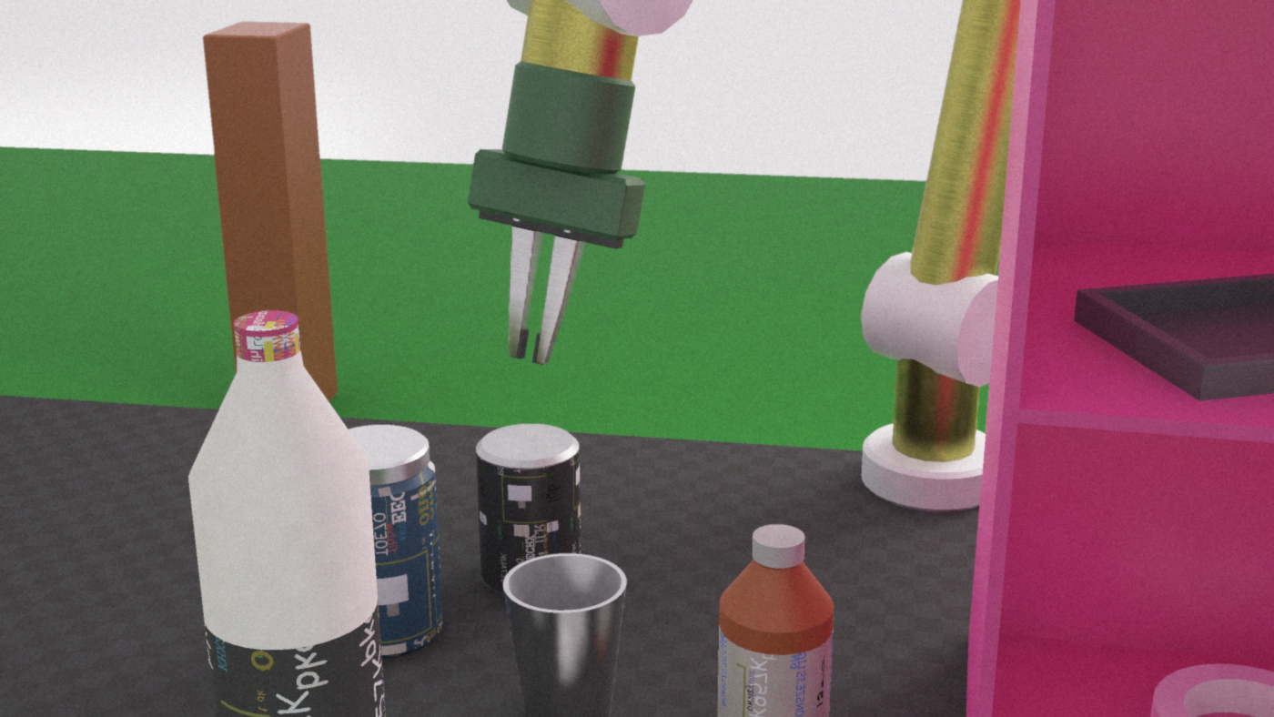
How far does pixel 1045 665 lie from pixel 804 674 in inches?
8.54

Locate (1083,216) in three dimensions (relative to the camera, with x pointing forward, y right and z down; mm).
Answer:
(961, 274, -88)

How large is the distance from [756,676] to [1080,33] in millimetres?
423

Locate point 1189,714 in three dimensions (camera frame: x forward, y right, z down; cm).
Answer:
(96.9, 34.3, 22.1)

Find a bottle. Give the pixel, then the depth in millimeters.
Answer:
(775,633), 888 millimeters

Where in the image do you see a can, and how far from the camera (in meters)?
[526,497], 1.097 meters

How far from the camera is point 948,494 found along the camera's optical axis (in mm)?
1254

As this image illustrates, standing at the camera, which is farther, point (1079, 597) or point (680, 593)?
point (680, 593)

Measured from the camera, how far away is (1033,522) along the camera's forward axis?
3.401ft

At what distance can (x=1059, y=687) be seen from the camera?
1.01 m

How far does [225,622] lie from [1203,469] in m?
0.61

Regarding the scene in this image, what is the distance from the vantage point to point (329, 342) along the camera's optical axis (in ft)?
11.37

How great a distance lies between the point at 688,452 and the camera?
137.6cm

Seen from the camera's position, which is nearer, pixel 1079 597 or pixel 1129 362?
pixel 1129 362

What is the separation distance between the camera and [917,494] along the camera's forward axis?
4.127 ft

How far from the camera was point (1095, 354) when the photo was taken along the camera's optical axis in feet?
2.56

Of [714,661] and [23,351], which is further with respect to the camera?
[23,351]

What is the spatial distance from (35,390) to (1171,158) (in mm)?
3123

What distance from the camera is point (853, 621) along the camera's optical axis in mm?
1099
